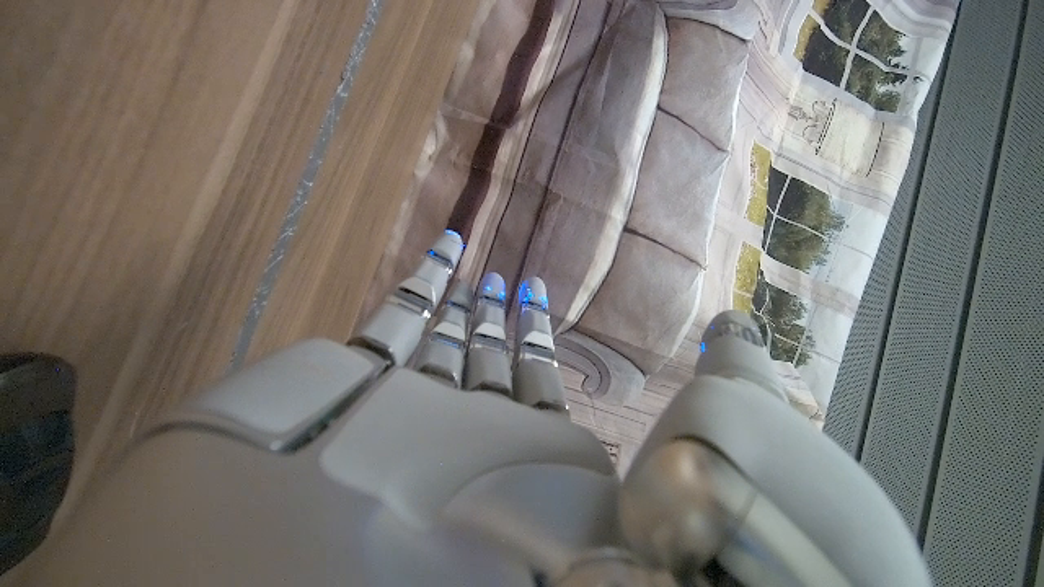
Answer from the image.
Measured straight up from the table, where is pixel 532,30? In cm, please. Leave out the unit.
8.6

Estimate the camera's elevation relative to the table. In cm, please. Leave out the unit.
13.4

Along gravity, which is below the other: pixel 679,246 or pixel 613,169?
pixel 613,169

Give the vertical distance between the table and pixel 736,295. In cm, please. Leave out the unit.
51.0

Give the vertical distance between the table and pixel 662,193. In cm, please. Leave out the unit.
34.5

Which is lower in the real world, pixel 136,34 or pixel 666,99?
pixel 136,34

